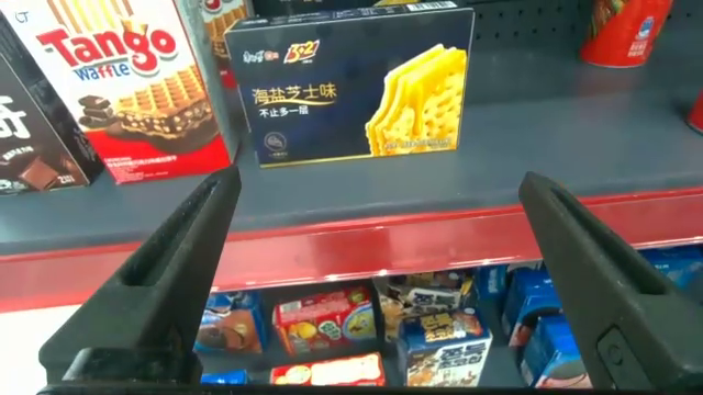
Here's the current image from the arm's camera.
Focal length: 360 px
Query: Please compare pixel x=34, y=196 and pixel x=579, y=308 and say which is nearer to the camera.
A: pixel x=34, y=196
B: pixel x=579, y=308
Result: B: pixel x=579, y=308
Query: What distance separates the red wafer box located at x=121, y=77 from the camera?
A: 42.7 cm
B: 11.7 cm
C: 22.4 cm
D: 6.2 cm
Result: C: 22.4 cm
Query: am i right that pixel x=635, y=61 is further from camera than the dark blue cracker box located at x=352, y=88
A: Yes
B: No
Result: A: Yes
Query: From the viewpoint of this shot, is pixel x=315, y=59 under 50 cm away?
A: Yes
B: No
Result: A: Yes
Query: Guess how far pixel x=592, y=151 is from the lens.
A: 44.4 cm
B: 27.4 cm
Result: B: 27.4 cm
Query: Estimate how far the dark blue cracker box located at x=352, y=88 lies from the red wafer box located at x=121, y=77 in the physical scene.
A: 4.5 cm
B: 8.2 cm
C: 2.5 cm
D: 15.0 cm
Result: D: 15.0 cm
Query: the depth at pixel x=640, y=169?
A: 54.3 cm
B: 25.3 cm
Result: B: 25.3 cm
Query: Find the distance between pixel x=80, y=184 and the camera.
A: 6.5 cm
B: 3.1 cm
C: 27.9 cm
D: 13.4 cm
Result: C: 27.9 cm
